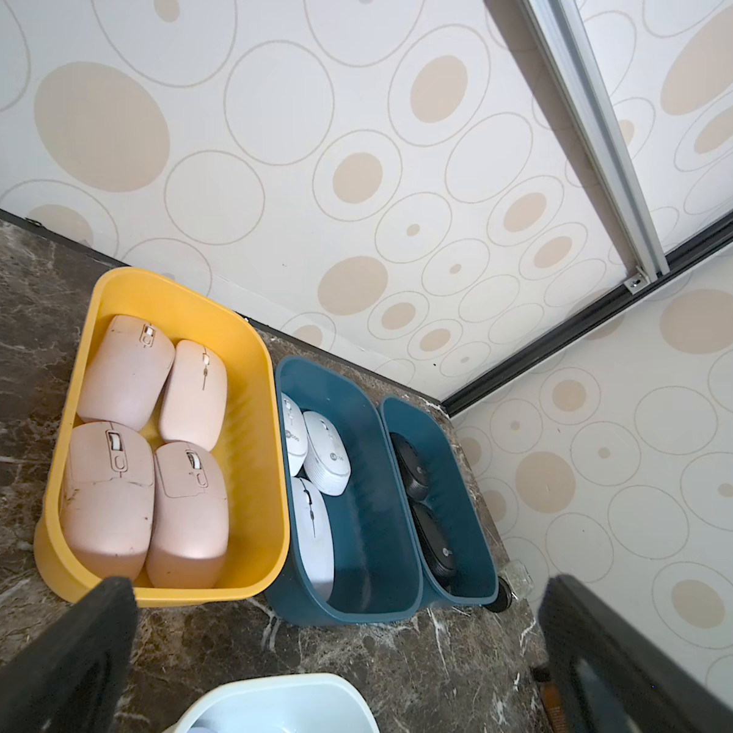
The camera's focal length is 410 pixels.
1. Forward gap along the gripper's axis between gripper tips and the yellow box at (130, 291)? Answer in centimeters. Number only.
28
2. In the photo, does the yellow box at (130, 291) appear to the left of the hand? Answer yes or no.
yes
